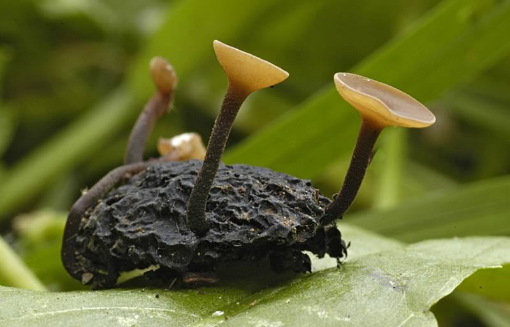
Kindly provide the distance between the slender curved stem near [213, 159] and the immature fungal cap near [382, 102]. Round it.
Close to 1cm.
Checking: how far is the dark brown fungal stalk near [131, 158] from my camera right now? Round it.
Depth: 5cm.
